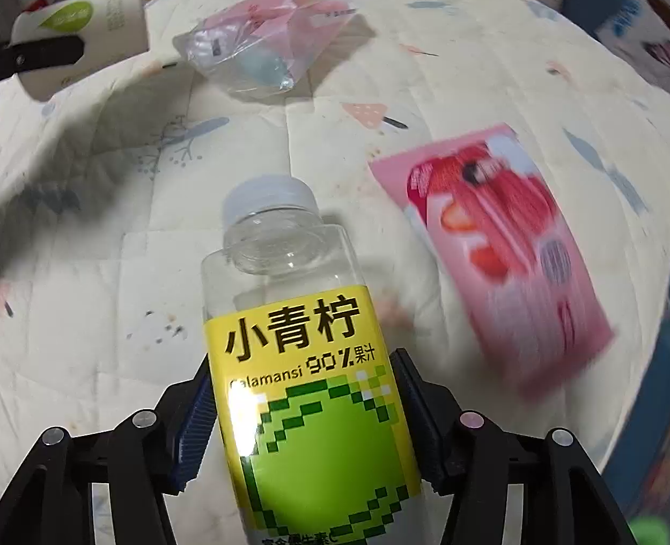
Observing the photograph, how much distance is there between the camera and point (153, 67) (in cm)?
19.8

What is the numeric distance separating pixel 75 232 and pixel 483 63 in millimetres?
305

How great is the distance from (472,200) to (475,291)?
0.118 feet

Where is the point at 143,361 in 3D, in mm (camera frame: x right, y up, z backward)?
(-88, -42, -131)

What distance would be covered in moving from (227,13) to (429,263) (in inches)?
7.24

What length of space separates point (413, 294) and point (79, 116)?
10.95 inches

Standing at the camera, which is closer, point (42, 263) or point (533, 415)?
point (533, 415)

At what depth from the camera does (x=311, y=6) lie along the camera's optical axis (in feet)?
0.49

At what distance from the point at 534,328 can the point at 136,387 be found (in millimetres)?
171

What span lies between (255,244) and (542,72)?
0.884 ft

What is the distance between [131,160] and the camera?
0.17m

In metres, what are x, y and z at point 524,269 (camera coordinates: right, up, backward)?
(0.072, 0.001, -0.111)

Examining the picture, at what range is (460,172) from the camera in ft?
0.41

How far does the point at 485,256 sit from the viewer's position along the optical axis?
0.12 meters

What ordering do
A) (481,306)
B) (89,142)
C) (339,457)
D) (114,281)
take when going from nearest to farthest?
(339,457) → (481,306) → (114,281) → (89,142)

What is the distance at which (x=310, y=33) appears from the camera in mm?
154

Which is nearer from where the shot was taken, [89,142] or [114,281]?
[114,281]

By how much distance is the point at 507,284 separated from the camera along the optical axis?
0.11m

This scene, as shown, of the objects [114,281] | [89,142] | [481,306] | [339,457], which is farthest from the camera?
[89,142]

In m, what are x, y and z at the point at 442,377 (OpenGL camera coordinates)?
(0.046, -0.044, -0.131)

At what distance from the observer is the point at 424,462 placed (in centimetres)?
7.4

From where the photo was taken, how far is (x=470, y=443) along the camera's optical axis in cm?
6.9

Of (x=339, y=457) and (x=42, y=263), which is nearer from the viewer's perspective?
(x=339, y=457)
